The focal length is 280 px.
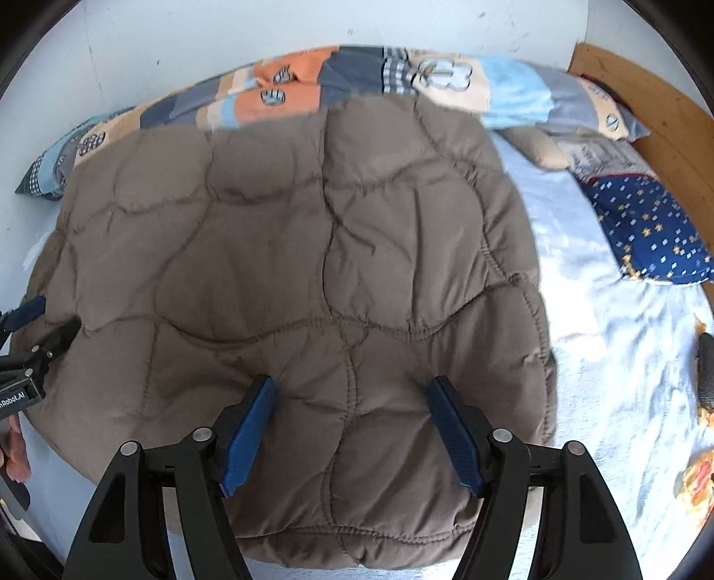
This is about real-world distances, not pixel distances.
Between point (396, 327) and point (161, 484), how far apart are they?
0.369 ft

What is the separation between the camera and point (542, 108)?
0.296 metres

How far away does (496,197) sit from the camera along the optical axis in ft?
0.458

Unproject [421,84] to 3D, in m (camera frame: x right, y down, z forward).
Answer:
(0.124, -0.382, 0.352)

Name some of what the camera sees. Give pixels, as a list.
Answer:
- wooden headboard (660, 107)
- light blue sheet (602, 339)
- blue star-print pillow (647, 227)

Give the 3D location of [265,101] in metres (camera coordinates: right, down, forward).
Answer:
(-0.158, -0.381, 0.394)

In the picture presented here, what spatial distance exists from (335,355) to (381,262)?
50mm

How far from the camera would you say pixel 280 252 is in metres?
0.137

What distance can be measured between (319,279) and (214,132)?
0.176 m

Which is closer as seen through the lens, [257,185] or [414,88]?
[257,185]

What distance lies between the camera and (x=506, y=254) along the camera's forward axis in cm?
12.9

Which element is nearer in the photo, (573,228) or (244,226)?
(244,226)

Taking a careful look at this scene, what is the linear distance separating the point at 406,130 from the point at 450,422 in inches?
7.09

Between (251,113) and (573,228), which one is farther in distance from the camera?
(251,113)

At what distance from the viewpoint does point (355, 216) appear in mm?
144

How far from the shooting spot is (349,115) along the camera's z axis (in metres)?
0.165

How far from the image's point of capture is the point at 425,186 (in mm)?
146

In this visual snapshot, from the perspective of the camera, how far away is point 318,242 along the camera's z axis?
0.140 m
